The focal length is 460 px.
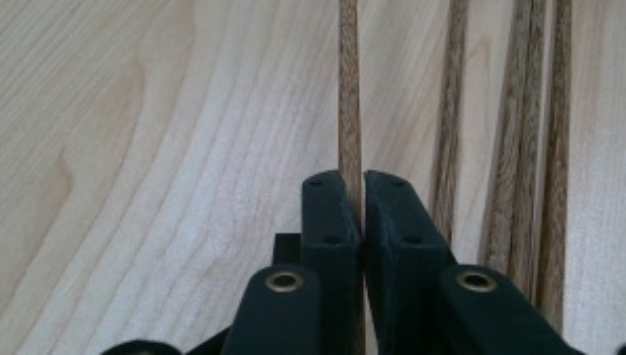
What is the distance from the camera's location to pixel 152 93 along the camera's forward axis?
174mm

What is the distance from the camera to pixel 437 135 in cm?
15.6

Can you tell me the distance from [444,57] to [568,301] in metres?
0.095

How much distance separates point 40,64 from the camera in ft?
0.609

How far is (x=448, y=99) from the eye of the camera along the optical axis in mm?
163

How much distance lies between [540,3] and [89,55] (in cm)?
18.3

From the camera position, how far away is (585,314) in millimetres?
124

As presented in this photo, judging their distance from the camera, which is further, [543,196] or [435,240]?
[543,196]

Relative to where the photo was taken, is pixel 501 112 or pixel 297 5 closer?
pixel 501 112

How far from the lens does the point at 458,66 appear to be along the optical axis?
0.171m

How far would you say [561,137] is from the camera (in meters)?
0.152

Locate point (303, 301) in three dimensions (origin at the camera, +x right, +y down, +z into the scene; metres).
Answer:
(-0.001, 0.019, 0.068)

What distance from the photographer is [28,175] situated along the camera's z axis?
159mm

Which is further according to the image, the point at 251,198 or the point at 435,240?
the point at 251,198

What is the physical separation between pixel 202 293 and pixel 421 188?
75 mm

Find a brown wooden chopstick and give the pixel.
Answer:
(347,59)

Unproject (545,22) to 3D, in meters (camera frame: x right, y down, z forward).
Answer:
(0.090, -0.060, 0.178)

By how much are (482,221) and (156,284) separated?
10.0 centimetres
